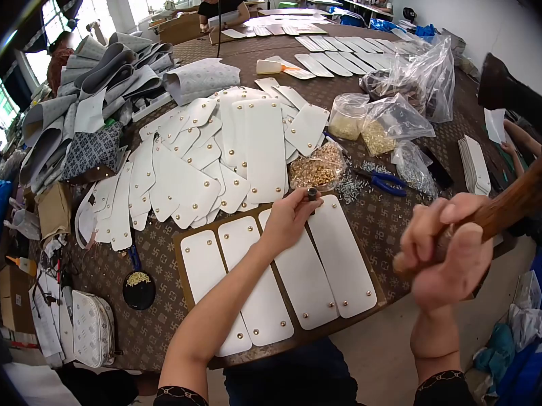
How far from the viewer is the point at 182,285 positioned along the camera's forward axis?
399 mm

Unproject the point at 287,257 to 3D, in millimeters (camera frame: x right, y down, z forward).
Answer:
(33, 112, 415)

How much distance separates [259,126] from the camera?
45.0cm

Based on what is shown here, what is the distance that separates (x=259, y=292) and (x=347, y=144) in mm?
469

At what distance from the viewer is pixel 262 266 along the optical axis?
0.36 metres

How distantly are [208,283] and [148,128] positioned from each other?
59.7cm

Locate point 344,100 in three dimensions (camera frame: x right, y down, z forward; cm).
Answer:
(19.4, -27.8, 48.5)

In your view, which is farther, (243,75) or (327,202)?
(243,75)

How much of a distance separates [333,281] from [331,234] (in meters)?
0.10

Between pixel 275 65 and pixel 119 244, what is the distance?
847 mm

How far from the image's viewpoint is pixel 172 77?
28.19 inches

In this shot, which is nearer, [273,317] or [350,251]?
[273,317]

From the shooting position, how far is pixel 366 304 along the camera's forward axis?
0.35 metres

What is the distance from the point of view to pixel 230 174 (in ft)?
1.46

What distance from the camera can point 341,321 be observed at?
0.35m

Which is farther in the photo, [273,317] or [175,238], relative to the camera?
[175,238]

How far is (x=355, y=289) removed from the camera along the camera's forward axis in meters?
0.36

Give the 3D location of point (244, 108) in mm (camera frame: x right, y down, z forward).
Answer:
(-63, -226, 459)

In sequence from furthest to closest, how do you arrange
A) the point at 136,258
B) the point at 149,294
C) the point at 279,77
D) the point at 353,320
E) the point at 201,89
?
1. the point at 279,77
2. the point at 201,89
3. the point at 136,258
4. the point at 149,294
5. the point at 353,320

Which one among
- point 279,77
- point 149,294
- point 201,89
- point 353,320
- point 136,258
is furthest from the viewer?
point 279,77

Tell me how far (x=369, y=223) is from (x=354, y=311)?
0.675 ft

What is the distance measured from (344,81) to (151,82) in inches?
32.24

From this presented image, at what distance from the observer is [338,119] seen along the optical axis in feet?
1.83
